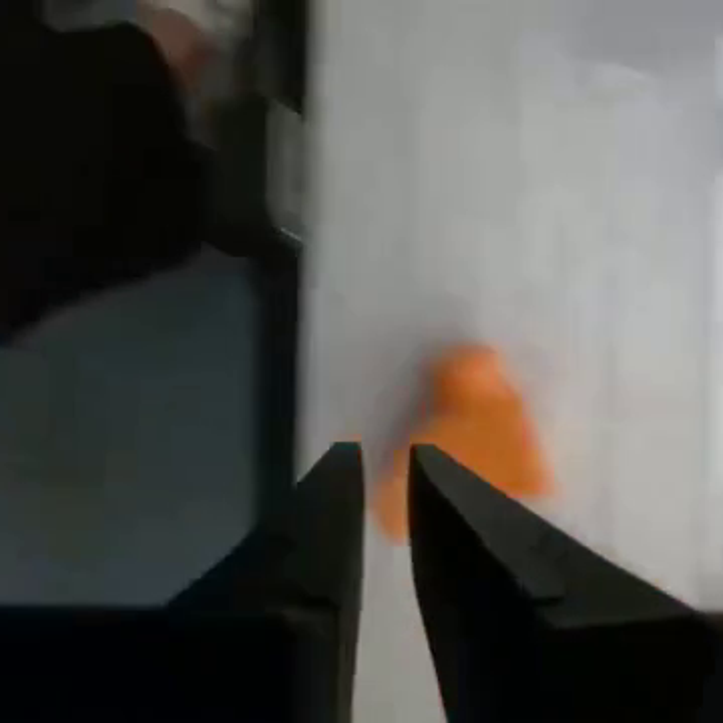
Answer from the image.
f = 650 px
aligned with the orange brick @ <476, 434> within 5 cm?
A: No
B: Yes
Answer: A
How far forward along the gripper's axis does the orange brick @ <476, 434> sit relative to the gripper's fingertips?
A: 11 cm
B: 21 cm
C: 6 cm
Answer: A
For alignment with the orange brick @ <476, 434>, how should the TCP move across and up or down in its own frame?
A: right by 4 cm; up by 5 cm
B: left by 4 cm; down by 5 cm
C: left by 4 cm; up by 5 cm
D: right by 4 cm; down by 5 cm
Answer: D
